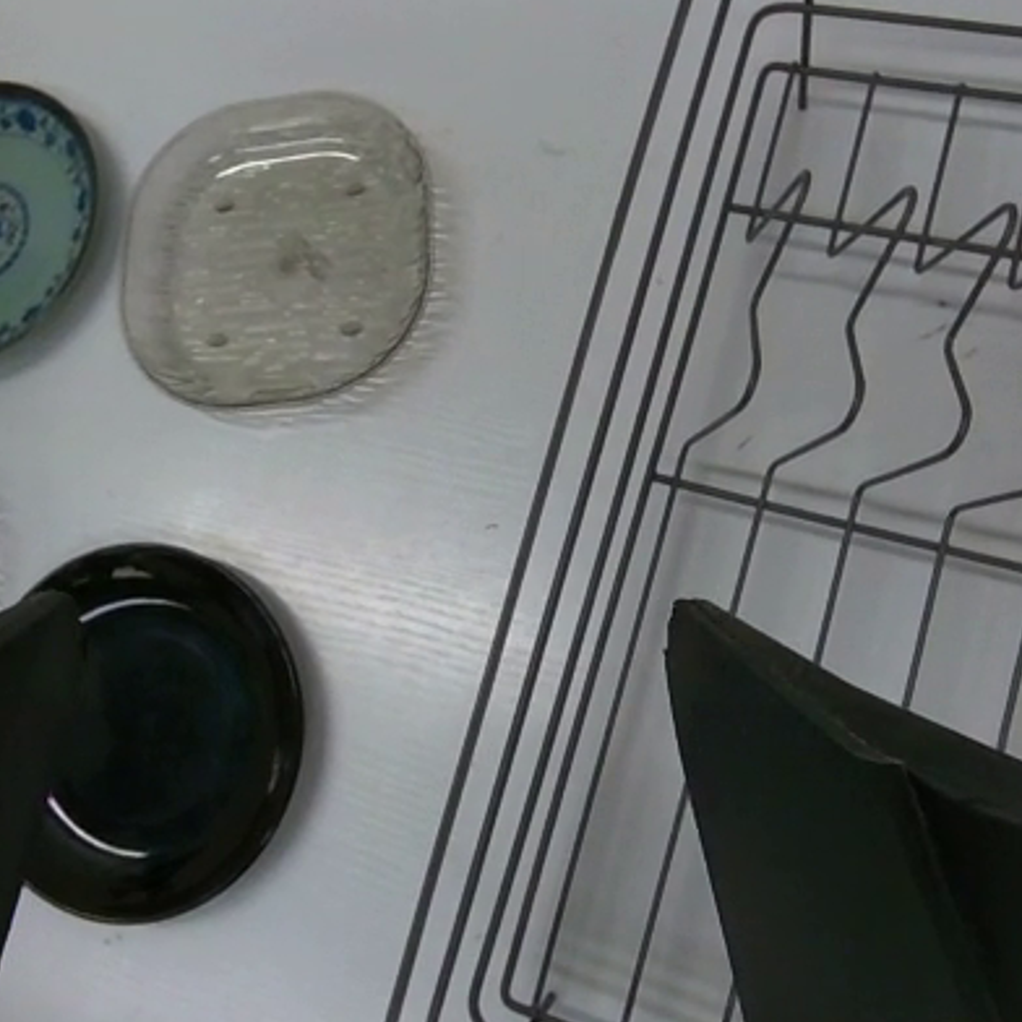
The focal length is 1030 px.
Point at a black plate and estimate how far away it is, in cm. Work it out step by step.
Pixel: (181, 757)
Endpoints: (162, 915), (172, 547)
Apparent span = √((172 - 162)² + (915 - 547)²) = 368 px
Actual span ≈ 14.4 cm
Distance = focal length · actual span / apparent span = 1030 · 14.4 / 368 = 40.3 cm
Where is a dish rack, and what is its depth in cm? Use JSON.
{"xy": [892, 402], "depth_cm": 37.7}
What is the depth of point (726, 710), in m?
0.121
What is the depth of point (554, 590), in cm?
39.2
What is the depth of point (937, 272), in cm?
38.3
